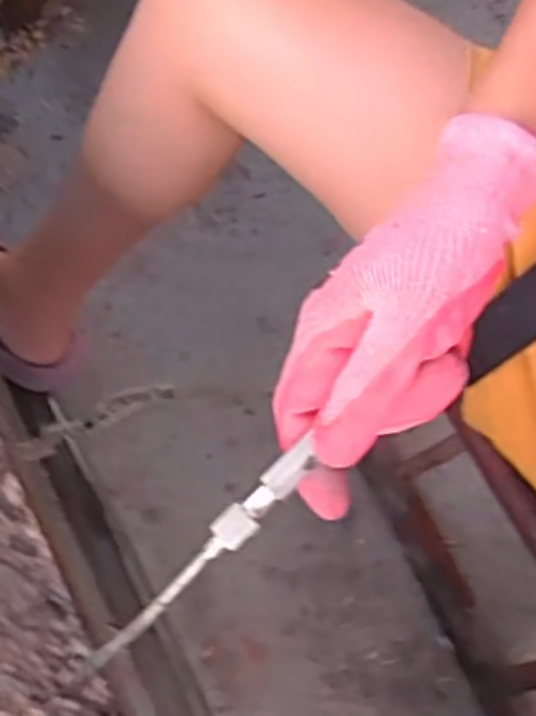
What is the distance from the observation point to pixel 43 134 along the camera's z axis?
3.458 ft

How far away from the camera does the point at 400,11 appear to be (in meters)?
0.518

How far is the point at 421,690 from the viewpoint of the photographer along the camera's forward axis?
888 millimetres

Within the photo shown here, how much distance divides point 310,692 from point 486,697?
16.7 centimetres

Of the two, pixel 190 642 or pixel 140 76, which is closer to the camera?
pixel 140 76

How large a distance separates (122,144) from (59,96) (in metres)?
0.527

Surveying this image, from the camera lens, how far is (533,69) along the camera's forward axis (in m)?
0.349

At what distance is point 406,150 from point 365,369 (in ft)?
0.748

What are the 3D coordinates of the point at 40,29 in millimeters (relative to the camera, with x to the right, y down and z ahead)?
(-305, -440, 1096)

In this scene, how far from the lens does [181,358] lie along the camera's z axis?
994 mm

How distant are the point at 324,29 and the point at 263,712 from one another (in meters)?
0.660

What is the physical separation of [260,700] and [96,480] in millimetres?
277

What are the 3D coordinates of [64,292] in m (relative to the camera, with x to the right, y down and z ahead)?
(-0.180, -0.061, 0.751)

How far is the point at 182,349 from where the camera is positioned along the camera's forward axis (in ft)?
3.269

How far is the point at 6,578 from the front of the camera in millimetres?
380

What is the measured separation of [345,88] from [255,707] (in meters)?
0.631

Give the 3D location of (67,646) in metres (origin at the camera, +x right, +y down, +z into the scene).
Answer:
(-0.084, 0.118, 0.371)

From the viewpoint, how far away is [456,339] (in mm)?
322

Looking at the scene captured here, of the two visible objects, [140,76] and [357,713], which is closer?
[140,76]

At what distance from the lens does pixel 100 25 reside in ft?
3.524
